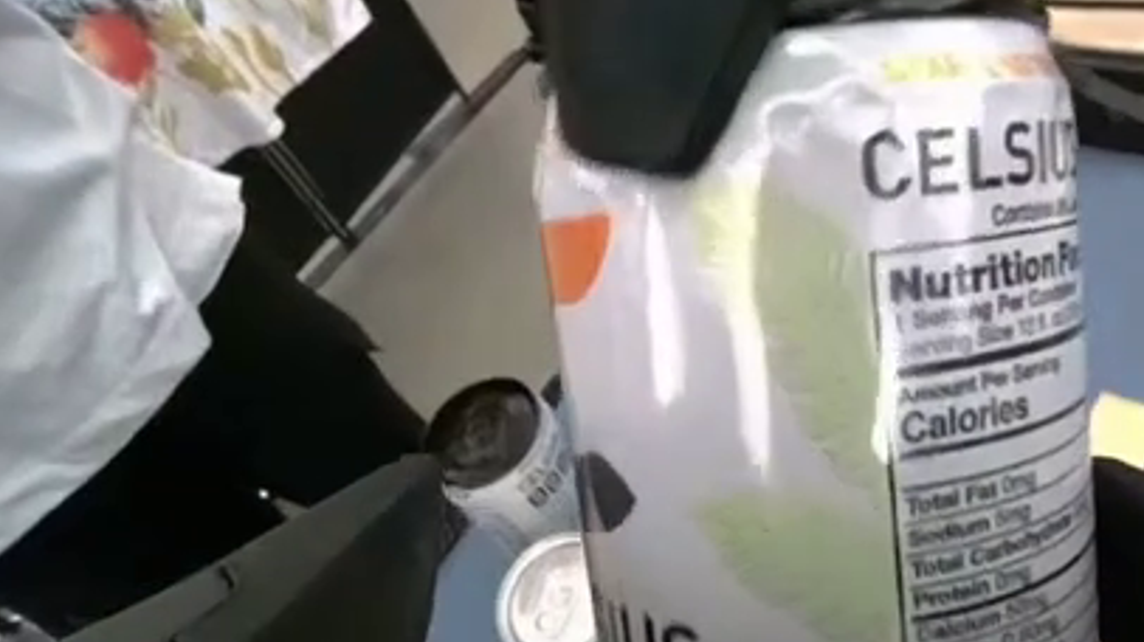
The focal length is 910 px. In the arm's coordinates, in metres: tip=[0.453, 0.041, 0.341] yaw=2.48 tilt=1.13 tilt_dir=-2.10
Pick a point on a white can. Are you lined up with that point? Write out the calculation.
White can: pixel (818, 299)
Spot straight below the gripper: (769, 499)
Gap right in the image ≈ 0.011 m
Gap up in the image ≈ -0.013 m (as if seen from straight overhead; perspective puts the point's pixel above the landing spot)
Image right, in the arm's axes = (cos(yaw), sin(yaw)) = (cos(2.48), sin(2.48)) = (-0.789, 0.614)
Image up, in the arm's axes = (-sin(yaw), cos(yaw)) = (-0.614, -0.789)
Move = gap right × image right + gap up × image up = 0.011 × (-0.789, 0.614) + (-0.013) × (-0.614, -0.789) = (-0.001, 0.017) m
New position = tip + move = (0.453, 0.041) + (-0.001, 0.017) = (0.452, 0.058) m
Length of the move = √((-0.001)² + 0.017²) = 0.017 m
Lined up (within 0.02 m)? 0.017 < 0.02, so yes
